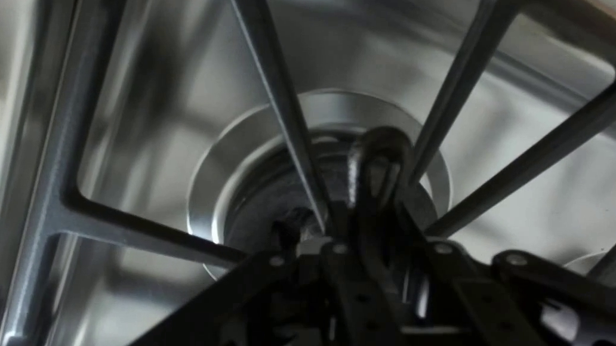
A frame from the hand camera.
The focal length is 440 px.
[request] Is the stove near column 154, row 177 less than 30 cm away from where the picture was taken? True or false?
[reply] true
[request] Is the point at column 163, row 167 less than 50 cm away from where the picture was taken? True or false?
[reply] true
[request] Is the point at column 375, row 107 less than 53 cm away from where the picture was taken? True or false?
[reply] true
[request] Is the point at column 308, row 85 less than 30 cm away from where the picture was taken? True or false?
[reply] true
